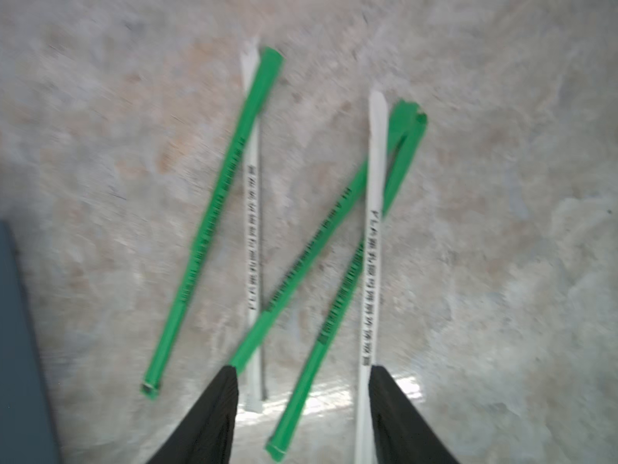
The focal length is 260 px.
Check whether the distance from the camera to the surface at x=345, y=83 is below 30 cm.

yes

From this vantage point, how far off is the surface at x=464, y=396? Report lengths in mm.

167 mm

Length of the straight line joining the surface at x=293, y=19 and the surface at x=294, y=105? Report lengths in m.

0.056 m

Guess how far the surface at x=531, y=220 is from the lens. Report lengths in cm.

16.4 cm

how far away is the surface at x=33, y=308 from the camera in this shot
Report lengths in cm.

19.6 cm

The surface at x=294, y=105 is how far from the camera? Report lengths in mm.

180 mm

